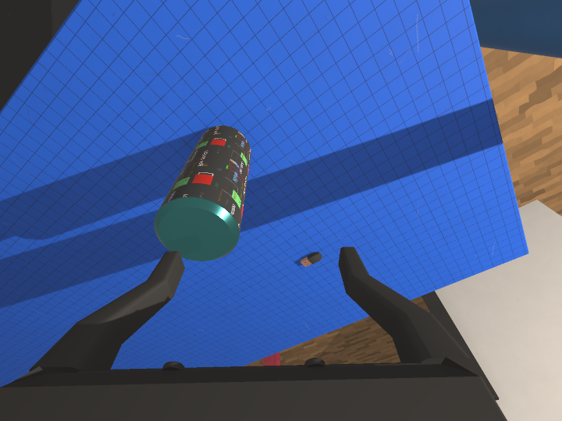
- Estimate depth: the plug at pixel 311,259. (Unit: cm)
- around 36.2 cm
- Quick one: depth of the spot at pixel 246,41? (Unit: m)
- around 0.216 m
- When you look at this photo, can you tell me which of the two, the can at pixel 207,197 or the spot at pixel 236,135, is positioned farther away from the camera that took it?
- the spot at pixel 236,135
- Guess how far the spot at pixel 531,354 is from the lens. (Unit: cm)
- around 103.3 cm
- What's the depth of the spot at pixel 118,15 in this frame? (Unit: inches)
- around 8.0 in
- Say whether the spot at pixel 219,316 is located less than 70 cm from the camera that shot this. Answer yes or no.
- yes
